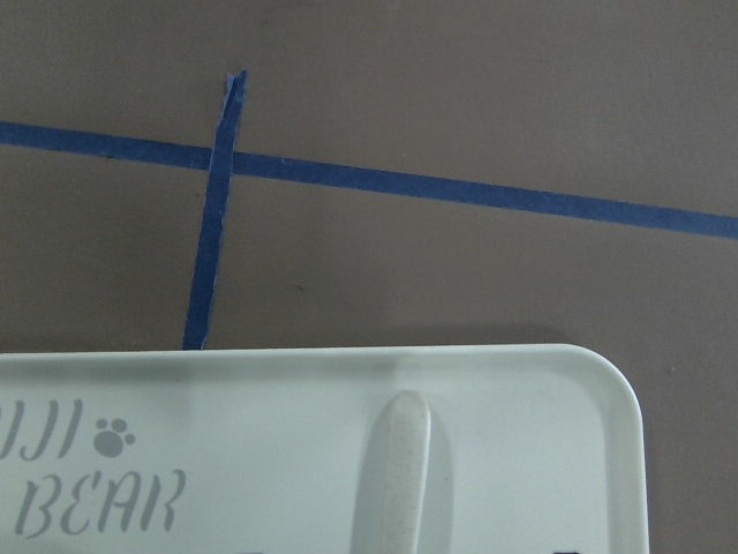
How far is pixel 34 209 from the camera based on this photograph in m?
0.225

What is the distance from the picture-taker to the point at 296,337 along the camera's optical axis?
0.226 metres

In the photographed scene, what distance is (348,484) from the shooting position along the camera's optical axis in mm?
218

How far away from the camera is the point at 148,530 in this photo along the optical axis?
21.2 centimetres

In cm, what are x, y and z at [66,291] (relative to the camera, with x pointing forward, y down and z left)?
(22.3, 0.5, 12.6)

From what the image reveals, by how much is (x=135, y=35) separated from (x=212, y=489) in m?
0.196

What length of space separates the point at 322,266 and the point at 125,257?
0.271ft

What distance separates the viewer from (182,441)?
8.52 inches

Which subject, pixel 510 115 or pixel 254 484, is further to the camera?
pixel 510 115

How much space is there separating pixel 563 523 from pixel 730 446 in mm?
82

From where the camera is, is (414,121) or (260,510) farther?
(414,121)

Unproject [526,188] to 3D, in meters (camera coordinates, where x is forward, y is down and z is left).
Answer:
(0.237, -0.040, -0.069)

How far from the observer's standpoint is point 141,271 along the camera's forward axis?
22.5 cm

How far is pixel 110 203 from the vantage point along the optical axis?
227 millimetres

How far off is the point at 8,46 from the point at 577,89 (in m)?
0.251

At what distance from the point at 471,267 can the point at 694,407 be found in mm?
114

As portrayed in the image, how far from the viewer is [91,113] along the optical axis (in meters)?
0.230

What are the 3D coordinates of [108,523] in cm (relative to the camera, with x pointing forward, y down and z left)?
(21.1, 9.6, 10.3)

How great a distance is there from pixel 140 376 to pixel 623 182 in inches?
8.78

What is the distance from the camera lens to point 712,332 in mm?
235
